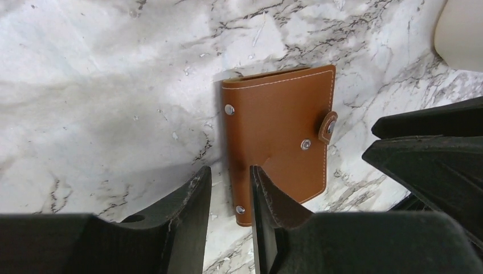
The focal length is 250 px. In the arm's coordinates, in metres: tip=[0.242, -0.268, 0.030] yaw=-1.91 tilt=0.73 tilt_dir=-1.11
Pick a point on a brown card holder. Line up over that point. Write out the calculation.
Brown card holder: pixel (281, 117)
Where the gripper would land: (218, 160)
Gap right in the image ≈ 0.037 m
Gap up in the image ≈ 0.029 m
Image right, in the arm's axes = (cos(yaw), sin(yaw)) = (cos(-1.91), sin(-1.91)) = (-0.333, -0.943)
Image up, in the arm's axes = (-sin(yaw), cos(yaw)) = (0.943, -0.333)
Move = gap right × image right + gap up × image up = 0.037 × (-0.333, -0.943) + 0.029 × (0.943, -0.333) = (0.015, -0.045) m
Goal = tip + move = (0.242, -0.268) + (0.015, -0.045) = (0.257, -0.313) m
Distance to move = √(0.015² + (-0.045)²) = 0.047 m
Lined up already (within 0.02 m)? 0.047 ≥ 0.02, so no
